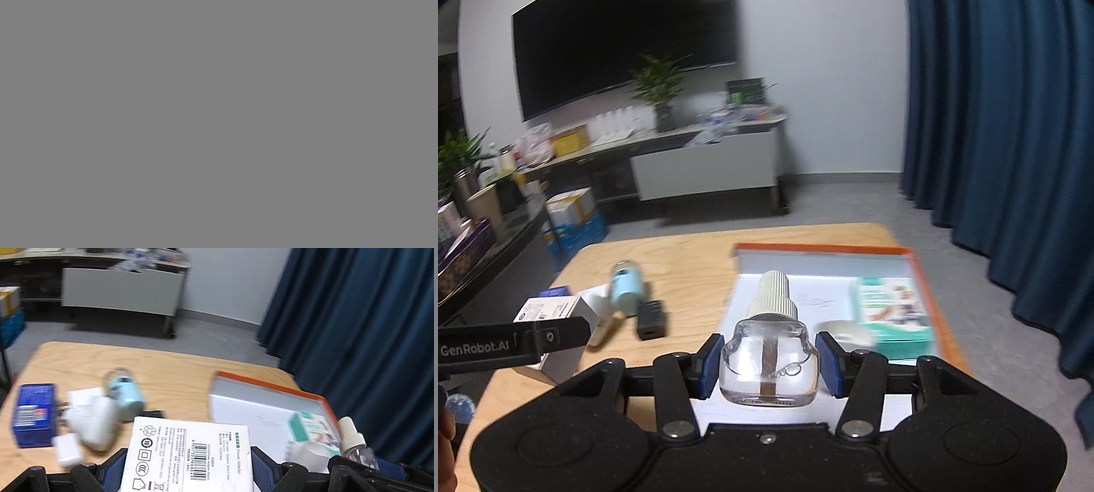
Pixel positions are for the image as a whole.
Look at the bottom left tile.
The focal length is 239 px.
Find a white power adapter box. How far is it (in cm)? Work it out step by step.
Pixel: (189, 464)
Opposite edges: (125, 464), (253, 475)
Apparent span = √((253 - 125)² + (475 - 464)²) = 128 px
True span ≈ 6.7 cm
Depth = focal length × true span / apparent span = 239 × 6.7 / 128 = 12.5 cm
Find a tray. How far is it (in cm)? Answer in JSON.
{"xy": [267, 387], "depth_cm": 39.5}
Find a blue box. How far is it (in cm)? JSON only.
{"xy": [32, 414], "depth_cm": 24.0}
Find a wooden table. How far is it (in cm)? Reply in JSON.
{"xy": [69, 358], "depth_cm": 39.3}
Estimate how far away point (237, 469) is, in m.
0.12
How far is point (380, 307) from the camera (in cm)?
76.9
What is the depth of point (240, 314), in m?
1.74
